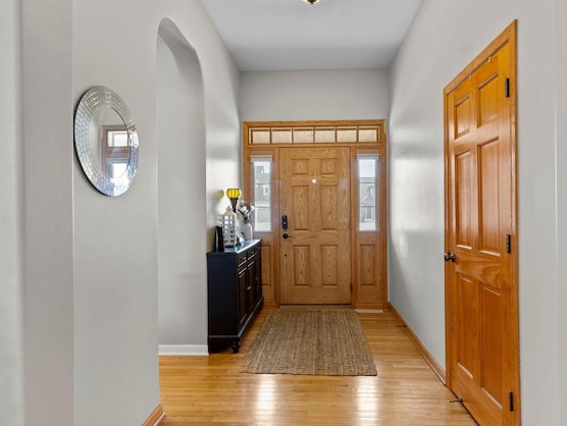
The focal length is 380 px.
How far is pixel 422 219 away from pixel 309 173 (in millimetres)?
2064

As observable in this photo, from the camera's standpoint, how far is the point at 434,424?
7.24 feet

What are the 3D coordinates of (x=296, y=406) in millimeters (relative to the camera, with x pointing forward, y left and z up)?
(2472, -84, -1251)

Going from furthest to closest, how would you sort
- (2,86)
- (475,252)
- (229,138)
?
(229,138), (475,252), (2,86)

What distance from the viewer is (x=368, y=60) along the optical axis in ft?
15.4

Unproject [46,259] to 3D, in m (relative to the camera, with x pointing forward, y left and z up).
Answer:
(1.34, 0.81, -0.16)

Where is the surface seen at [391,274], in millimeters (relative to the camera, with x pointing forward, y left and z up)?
(4871, -1385, -793)

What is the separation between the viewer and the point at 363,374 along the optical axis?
2.89 m

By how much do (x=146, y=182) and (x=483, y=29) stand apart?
2.06 m

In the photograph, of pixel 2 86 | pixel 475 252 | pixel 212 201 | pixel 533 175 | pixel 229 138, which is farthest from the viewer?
pixel 229 138

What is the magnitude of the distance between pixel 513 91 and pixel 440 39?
52.3 inches

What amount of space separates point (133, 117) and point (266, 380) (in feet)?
6.70

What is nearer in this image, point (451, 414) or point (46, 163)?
point (46, 163)

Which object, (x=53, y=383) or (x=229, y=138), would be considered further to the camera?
(x=229, y=138)

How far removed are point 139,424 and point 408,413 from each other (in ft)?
5.17

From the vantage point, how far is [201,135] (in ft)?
11.2

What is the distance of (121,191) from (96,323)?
0.63 m

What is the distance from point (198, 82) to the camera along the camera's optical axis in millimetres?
3371

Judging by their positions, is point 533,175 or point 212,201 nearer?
point 533,175

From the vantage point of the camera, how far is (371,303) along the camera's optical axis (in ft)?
16.4

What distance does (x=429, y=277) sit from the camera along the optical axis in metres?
3.11

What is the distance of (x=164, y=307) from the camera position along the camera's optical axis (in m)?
3.43

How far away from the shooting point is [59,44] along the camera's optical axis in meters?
1.39
